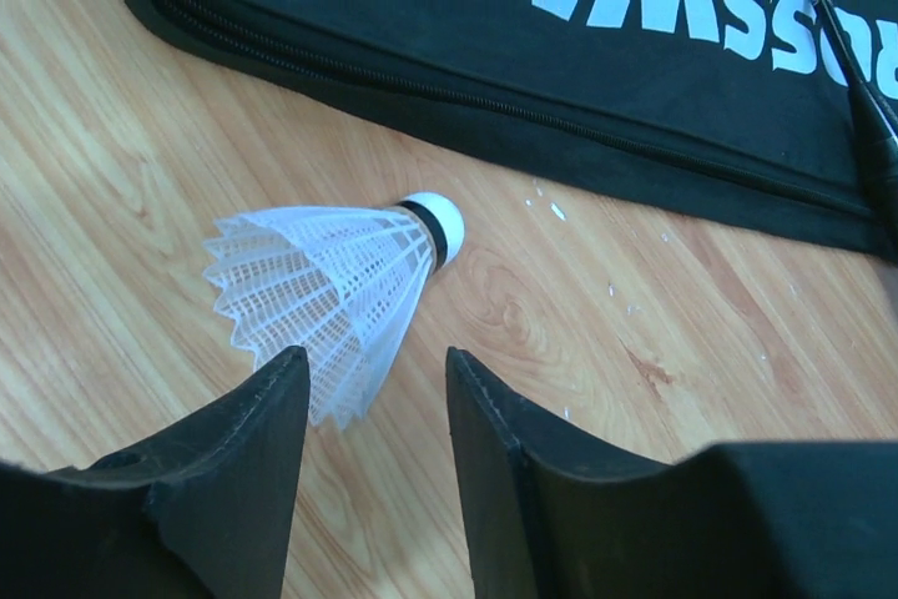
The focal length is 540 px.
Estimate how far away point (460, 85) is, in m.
0.194
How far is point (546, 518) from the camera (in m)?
0.062
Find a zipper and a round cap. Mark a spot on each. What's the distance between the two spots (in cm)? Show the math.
Zipper: at (253, 44), depth ≈ 17.0 cm
Round cap: at (437, 205), depth ≈ 17.0 cm
Offset across the image ≈ 7.8 cm
Depth offset = 17.0 - 17.0 = 0.0 cm
Total distance = √(offset across the image² + depth offset²) = √(7.8² + 0.0²) = 7.8 cm
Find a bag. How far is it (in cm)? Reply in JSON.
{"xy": [661, 102], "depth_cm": 22.7}
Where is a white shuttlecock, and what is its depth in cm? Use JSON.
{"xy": [363, 271], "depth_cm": 12.8}
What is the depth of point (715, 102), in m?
0.238
